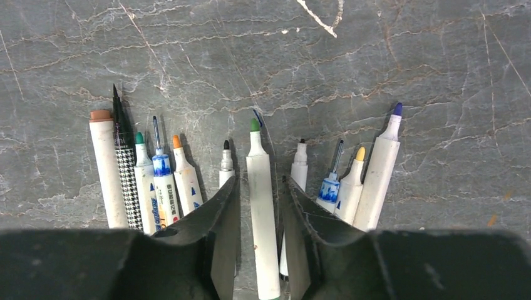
what sideways move puts the gripper in line with the blue pen @ (327,199)? Reply in plain English.
Estimate: 3.7 cm to the right.

